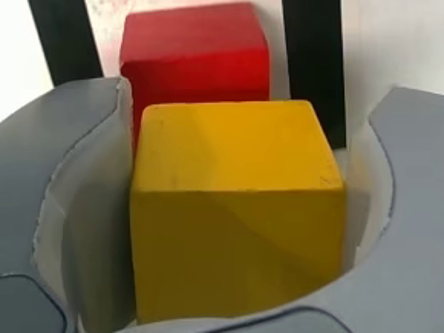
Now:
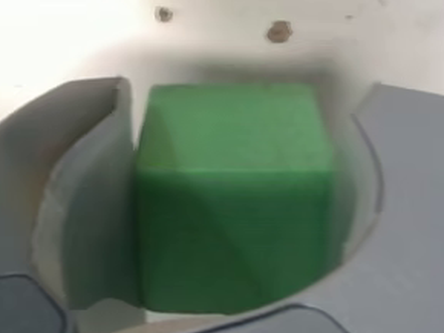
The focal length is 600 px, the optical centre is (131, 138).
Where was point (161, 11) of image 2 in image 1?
hidden
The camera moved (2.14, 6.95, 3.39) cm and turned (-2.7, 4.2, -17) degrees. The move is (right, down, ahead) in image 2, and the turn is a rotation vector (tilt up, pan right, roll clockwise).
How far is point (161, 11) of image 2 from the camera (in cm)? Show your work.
Match in image 1: hidden, so can't triangulate
Estimated depth ≈ 19.9 cm
